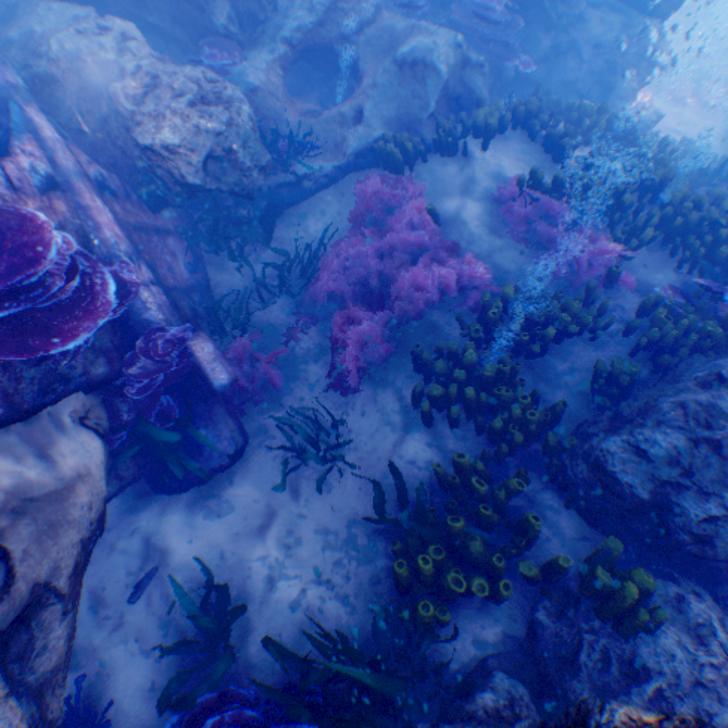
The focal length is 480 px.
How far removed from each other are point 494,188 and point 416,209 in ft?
5.18

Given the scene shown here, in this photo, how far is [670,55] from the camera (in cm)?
2265

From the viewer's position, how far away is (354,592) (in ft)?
17.1

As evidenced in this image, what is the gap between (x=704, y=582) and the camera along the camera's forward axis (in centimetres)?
531

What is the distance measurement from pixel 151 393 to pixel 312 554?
277 cm

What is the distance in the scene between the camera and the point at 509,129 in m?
9.70

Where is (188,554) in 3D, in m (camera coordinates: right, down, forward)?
(-2.15, 2.31, 5.91)

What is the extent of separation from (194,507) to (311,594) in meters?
2.03

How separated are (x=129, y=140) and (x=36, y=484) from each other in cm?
505

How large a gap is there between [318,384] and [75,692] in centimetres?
442

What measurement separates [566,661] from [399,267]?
17.1 ft

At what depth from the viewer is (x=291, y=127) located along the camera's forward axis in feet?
30.8

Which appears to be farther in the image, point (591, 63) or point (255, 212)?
point (591, 63)

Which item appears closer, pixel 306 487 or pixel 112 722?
pixel 112 722

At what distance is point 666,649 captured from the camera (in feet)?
13.9

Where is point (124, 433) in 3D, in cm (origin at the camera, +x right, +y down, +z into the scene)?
(-285, 81, 562)

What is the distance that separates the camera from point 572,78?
12.7m

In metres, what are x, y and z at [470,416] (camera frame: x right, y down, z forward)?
(1.37, 0.67, 6.33)

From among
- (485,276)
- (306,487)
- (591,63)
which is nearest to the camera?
(306,487)

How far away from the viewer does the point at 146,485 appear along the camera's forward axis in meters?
6.70

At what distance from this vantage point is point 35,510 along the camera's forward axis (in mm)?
4025

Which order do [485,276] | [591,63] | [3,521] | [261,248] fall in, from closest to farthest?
[3,521]
[485,276]
[261,248]
[591,63]

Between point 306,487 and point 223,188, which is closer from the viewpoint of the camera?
point 306,487
